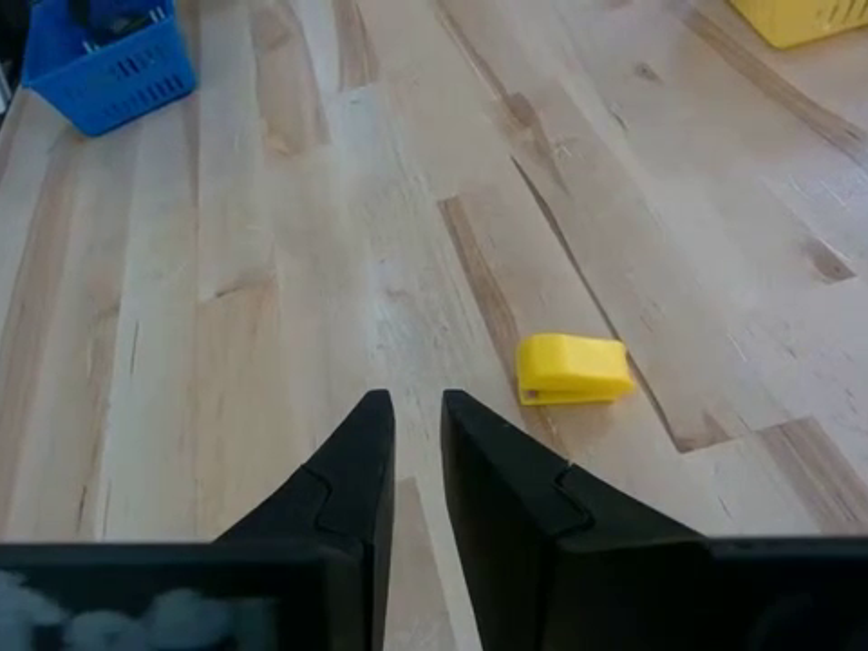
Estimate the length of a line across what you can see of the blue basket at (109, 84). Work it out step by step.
True size ≈ 11.6 cm
Edge pixels: (24, 67), (190, 67)
Size in pixels = 190 - 24 = 166 px
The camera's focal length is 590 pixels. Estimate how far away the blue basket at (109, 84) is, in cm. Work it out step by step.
Distance = focal length * true size / size in pixels = 590 * 11.6 / 166 = 41.2 cm
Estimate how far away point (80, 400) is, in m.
0.283
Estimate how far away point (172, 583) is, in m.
0.033
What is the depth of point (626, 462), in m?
0.196
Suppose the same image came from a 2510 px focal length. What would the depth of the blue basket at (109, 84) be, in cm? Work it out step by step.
Distance = focal length * true size / size in pixels = 2510 * 11.6 / 166 = 175.4 cm
